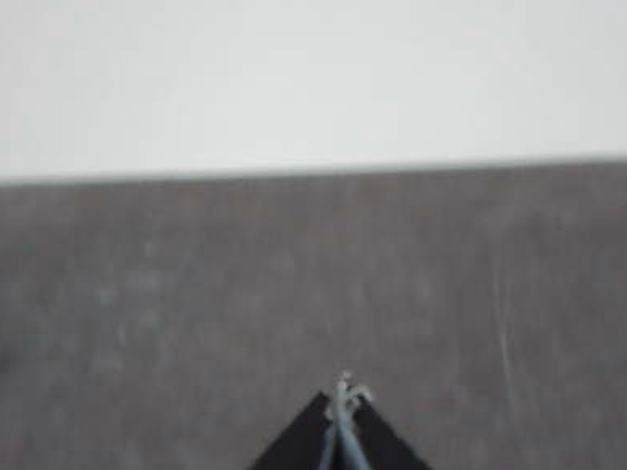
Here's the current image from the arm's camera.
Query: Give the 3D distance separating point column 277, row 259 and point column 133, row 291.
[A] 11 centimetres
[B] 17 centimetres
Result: [A] 11 centimetres
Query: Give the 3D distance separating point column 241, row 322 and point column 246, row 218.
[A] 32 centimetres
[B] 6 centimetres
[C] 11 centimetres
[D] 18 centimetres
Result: [D] 18 centimetres
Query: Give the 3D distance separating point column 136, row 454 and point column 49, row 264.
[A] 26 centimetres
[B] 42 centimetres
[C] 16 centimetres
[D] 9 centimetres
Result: [A] 26 centimetres
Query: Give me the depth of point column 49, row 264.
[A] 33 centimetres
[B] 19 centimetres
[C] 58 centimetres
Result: [C] 58 centimetres
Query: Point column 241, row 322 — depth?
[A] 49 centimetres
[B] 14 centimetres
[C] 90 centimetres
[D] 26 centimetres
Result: [A] 49 centimetres
